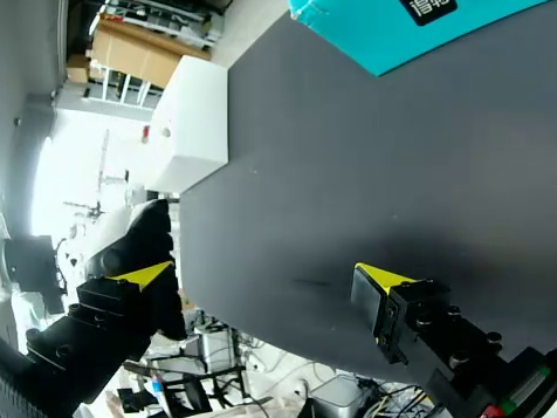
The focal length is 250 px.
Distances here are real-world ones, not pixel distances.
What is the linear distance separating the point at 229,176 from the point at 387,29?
466 mm

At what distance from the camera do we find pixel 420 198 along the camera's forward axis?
0.247 metres

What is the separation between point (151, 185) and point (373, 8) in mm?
761

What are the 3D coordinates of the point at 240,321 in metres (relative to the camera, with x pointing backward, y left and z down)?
(-0.522, 0.083, 0.259)

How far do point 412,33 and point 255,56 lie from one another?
43.1 centimetres

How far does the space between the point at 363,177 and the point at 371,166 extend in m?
0.018

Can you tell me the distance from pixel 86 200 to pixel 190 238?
4268 millimetres

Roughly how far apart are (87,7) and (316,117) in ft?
17.268

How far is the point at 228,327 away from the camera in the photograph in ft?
6.183

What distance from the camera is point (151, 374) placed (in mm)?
1610

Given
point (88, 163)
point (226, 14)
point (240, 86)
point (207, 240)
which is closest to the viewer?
point (240, 86)

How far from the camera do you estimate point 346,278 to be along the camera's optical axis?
0.321 meters

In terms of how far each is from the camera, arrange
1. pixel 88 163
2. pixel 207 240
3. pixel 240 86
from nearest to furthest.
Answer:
1. pixel 240 86
2. pixel 207 240
3. pixel 88 163

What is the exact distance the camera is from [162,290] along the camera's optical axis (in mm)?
98

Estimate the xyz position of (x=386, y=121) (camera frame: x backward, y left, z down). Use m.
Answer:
(-0.279, -0.139, -0.107)

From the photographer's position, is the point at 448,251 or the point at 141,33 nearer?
the point at 448,251

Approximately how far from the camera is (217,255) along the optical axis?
2.022ft

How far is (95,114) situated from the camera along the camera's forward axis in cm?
366.1

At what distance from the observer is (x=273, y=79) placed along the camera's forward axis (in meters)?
0.468

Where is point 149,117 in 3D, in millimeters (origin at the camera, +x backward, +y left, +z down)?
(-4415, 2704, -1854)

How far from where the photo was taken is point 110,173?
12.849ft

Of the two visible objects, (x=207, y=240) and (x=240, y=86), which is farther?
(x=207, y=240)
